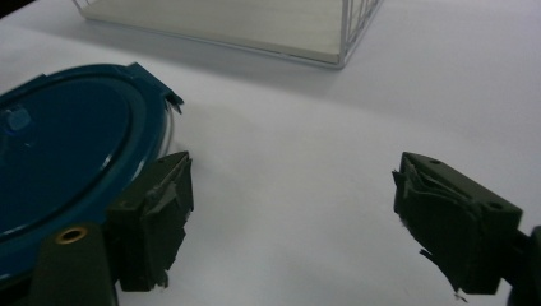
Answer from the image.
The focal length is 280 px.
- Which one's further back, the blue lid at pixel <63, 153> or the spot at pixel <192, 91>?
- the spot at pixel <192, 91>
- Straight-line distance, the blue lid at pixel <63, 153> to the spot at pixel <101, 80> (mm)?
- 58 mm
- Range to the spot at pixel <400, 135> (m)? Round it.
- 0.20 m
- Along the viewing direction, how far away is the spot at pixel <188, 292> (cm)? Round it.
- 16 cm
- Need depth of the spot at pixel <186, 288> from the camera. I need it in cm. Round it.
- 16 cm
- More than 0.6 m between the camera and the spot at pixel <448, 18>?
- nope
